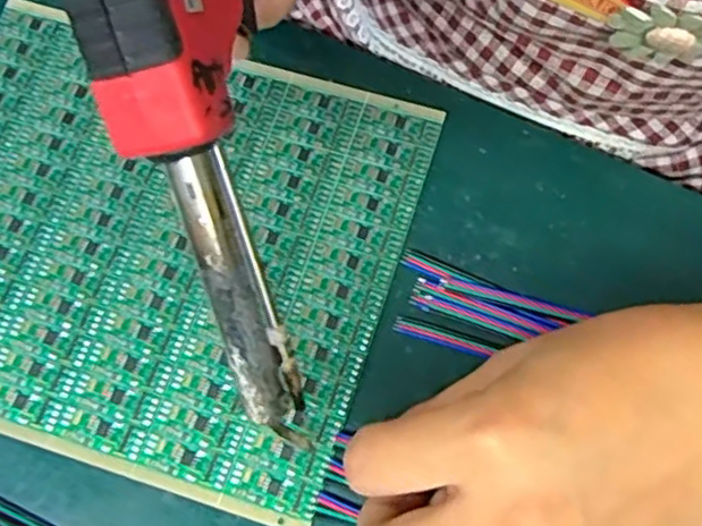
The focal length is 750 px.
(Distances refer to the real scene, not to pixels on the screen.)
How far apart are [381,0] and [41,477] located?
0.261 m

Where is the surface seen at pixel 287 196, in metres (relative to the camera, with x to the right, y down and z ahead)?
(-0.024, -0.026, 0.294)

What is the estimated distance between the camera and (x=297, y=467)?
0.265 meters

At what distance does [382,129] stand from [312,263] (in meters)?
0.061

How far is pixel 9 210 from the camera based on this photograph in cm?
30.3

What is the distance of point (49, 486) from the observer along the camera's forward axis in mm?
272

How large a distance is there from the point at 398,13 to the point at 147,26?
0.680 feet

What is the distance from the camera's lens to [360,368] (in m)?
0.273

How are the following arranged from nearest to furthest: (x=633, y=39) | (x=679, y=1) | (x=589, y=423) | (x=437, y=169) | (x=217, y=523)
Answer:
(x=589, y=423) → (x=679, y=1) → (x=633, y=39) → (x=217, y=523) → (x=437, y=169)

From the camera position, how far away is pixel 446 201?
0.288m

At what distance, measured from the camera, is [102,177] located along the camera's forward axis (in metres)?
0.304

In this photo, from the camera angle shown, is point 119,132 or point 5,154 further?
point 5,154

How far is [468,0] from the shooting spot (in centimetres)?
28.9

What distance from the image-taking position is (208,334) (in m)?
0.282

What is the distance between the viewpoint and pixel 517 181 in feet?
0.944

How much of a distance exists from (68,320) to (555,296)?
0.591 feet

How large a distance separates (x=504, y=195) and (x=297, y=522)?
0.140 meters

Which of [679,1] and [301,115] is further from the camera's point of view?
[301,115]

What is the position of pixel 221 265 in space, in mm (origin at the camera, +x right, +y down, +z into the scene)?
(-36, 1, 215)

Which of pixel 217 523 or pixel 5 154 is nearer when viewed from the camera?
pixel 217 523

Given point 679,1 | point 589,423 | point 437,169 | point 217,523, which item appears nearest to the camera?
point 589,423

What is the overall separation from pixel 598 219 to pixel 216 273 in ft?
0.483

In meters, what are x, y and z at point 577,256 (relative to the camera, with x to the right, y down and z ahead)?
(0.085, -0.002, 0.275)
